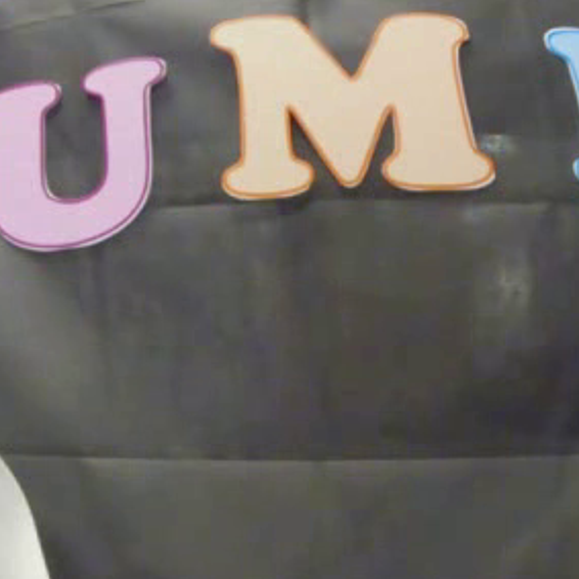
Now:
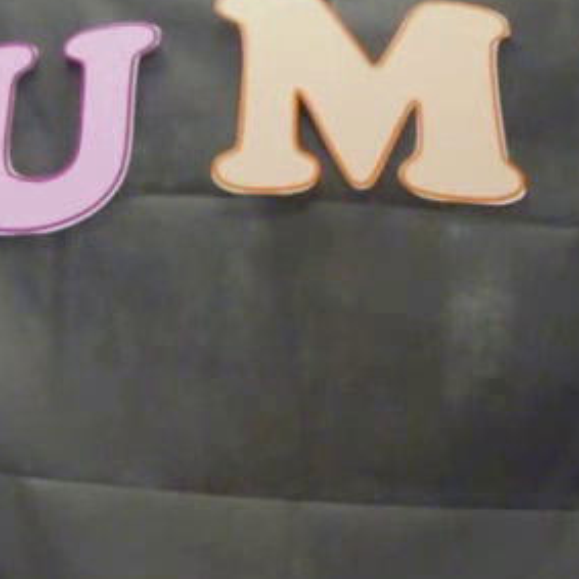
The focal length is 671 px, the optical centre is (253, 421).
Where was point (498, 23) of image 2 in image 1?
[457, 28]
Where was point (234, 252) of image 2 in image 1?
[247, 250]
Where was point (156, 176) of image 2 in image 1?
[175, 190]
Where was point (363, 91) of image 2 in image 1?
[344, 101]
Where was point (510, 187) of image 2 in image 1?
[481, 173]
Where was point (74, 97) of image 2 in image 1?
[97, 126]
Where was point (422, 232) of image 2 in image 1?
[408, 219]
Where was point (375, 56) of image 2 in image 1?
[352, 70]
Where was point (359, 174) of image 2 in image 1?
[347, 174]
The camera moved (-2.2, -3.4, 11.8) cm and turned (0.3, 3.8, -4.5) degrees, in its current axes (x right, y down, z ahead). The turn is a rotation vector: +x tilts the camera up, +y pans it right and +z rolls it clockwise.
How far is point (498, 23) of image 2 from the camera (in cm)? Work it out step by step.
Same point in image 1: (457, 28)
Lens distortion: too large to triangulate
Estimated depth ≈ 64.3 cm
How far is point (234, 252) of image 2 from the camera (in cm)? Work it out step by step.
Same point in image 1: (247, 250)
Lens distortion: too large to triangulate
Estimated depth ≈ 70.5 cm
